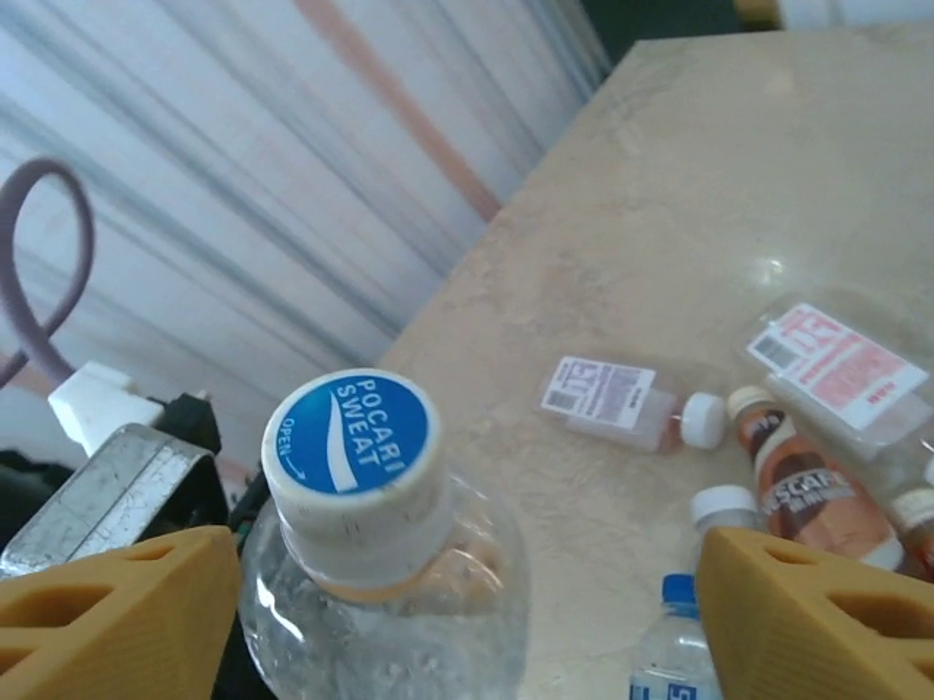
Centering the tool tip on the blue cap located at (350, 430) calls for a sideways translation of 1.9 centimetres to the left.
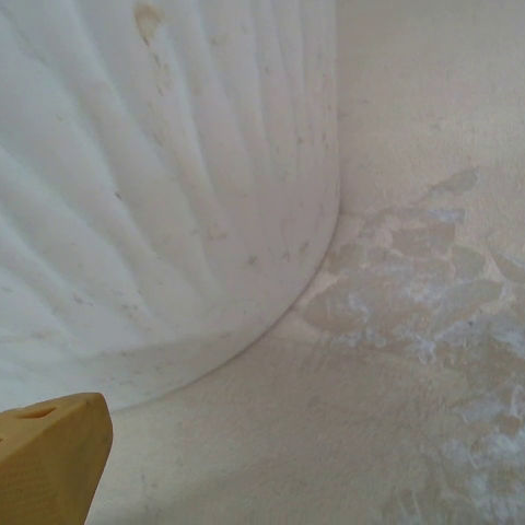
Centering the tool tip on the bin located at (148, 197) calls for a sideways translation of 3.9 centimetres to the left.
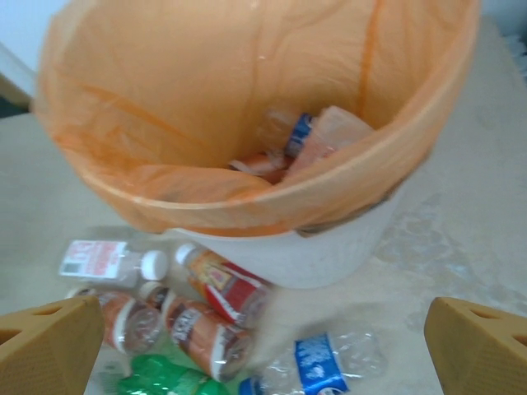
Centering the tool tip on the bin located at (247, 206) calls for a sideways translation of 0.7 centimetres to the left.
